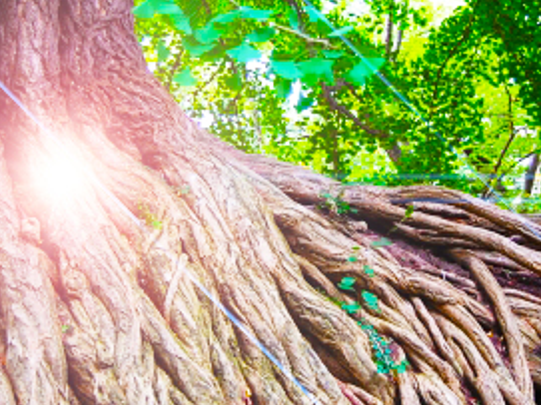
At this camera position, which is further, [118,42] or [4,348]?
[118,42]

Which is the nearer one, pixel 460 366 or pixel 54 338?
pixel 54 338

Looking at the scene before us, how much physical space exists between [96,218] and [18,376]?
1.11 m

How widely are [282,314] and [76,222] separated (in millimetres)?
1364

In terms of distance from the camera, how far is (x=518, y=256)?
640 centimetres

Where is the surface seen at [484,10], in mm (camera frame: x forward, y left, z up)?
(7389, -1974, 1769)

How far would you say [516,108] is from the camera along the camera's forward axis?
39.1ft

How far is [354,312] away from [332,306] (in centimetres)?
26

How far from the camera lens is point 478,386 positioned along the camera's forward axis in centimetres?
534

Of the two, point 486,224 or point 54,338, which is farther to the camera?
point 486,224

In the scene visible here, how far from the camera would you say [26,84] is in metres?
4.93

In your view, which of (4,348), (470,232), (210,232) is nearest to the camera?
(4,348)

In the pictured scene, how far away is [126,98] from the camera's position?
5539 millimetres

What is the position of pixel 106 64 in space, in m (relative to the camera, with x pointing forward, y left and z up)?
(5.49, 1.09, 0.93)

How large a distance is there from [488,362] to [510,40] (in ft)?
10.3

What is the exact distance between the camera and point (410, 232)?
6587 millimetres

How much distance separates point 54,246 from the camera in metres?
4.71

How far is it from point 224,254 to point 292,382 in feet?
3.03

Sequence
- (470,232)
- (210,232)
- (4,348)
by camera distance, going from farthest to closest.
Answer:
1. (470,232)
2. (210,232)
3. (4,348)

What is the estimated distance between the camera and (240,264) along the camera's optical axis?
5.21m

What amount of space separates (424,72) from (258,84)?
187cm

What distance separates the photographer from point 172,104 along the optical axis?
19.3 feet

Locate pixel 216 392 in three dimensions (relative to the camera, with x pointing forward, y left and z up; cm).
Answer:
(450, 29, -104)
